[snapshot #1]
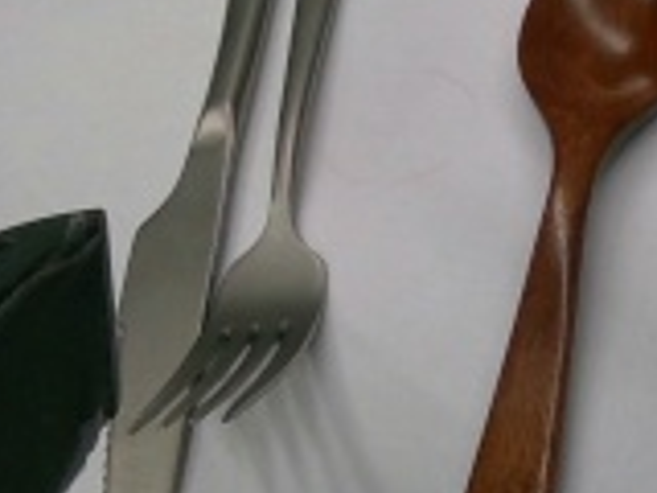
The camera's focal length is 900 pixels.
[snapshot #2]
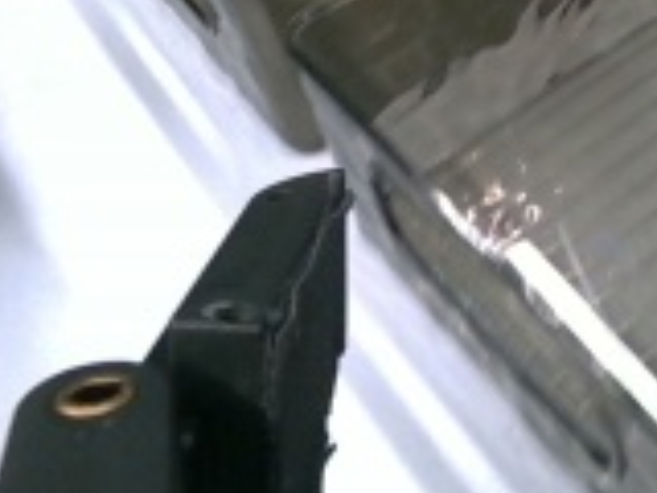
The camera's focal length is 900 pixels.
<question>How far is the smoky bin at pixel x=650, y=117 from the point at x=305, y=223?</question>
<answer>20.7 centimetres</answer>
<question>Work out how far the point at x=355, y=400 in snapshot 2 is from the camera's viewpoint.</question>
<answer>23.9 centimetres</answer>
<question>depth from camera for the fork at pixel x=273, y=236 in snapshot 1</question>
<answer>19.7 centimetres</answer>
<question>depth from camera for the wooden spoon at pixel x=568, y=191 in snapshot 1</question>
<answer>17.0 centimetres</answer>
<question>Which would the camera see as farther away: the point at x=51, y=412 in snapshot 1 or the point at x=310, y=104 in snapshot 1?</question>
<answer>the point at x=310, y=104 in snapshot 1</answer>
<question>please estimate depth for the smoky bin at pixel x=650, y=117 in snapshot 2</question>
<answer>26.4 centimetres</answer>
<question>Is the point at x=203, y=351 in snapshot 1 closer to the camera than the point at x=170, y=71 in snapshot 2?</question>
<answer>yes</answer>
